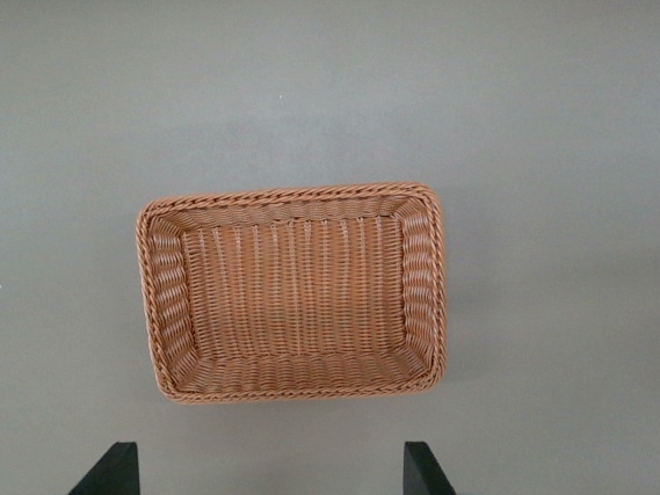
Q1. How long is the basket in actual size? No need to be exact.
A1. Roughly 34cm at its longest.

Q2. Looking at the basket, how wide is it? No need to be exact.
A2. Probably around 24cm.

